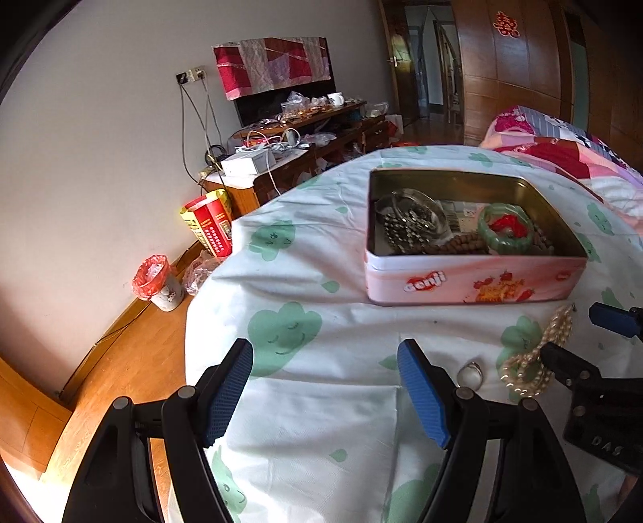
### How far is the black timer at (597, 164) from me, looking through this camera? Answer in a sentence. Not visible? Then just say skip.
skip

### Quick one: depth of the small bin? Answer in a sentence. Not visible? Then just say skip.
The distance between the lens and the small bin is 954 mm.

### What's the distance to point (420, 85) from the camera position? Answer in a sentence.
Relative to the camera, point (420, 85) sits at a depth of 2856 mm.

### How far is it from point (279, 373) over to point (168, 265)? Answer in a sentence.
As the crow flies, point (279, 373) to point (168, 265) is 1123 mm.

### Where in the image do you see the pink tin box, and how far from the camera (in millimetres)? Not visible? Then just say skip.
(474, 278), 146 mm

